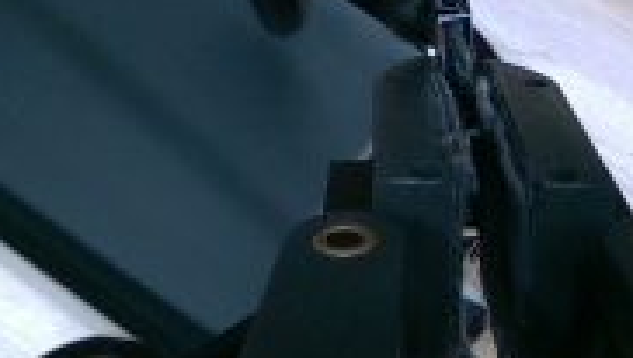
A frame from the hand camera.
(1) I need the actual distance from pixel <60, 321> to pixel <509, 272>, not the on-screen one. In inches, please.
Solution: 9.5 in
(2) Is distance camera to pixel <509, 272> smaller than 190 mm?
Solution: yes
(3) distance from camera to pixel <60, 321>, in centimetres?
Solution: 29.2 cm
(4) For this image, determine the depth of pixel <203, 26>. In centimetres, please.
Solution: 29.8 cm
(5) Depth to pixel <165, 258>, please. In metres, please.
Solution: 0.291 m
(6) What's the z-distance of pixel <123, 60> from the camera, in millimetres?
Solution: 300 mm
